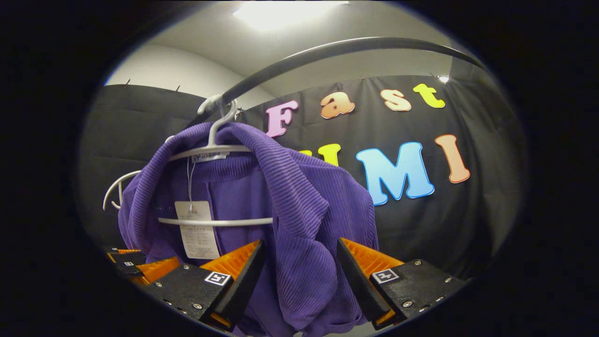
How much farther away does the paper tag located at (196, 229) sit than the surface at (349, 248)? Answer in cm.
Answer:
The paper tag located at (196, 229) sits 2.0 cm further back.
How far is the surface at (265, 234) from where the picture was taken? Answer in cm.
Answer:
I'd estimate 15.0 cm.
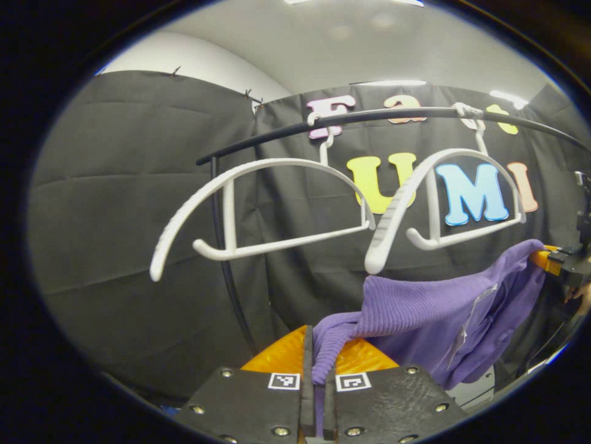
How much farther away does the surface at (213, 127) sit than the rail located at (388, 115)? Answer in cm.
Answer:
The surface at (213, 127) sits 66.1 cm further back.
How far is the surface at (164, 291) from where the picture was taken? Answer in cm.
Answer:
I'd estimate 59.3 cm.
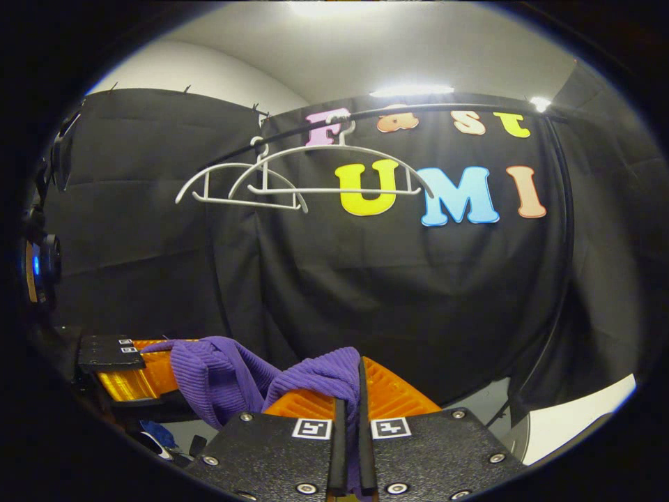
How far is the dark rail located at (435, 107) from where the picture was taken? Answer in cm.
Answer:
I'd estimate 29.0 cm.
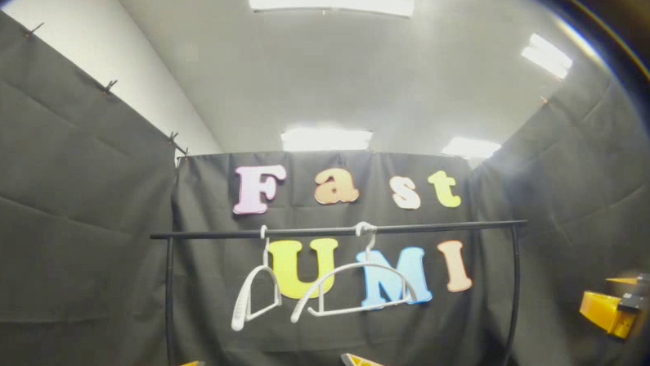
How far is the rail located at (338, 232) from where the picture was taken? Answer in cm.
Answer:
I'd estimate 53.9 cm.
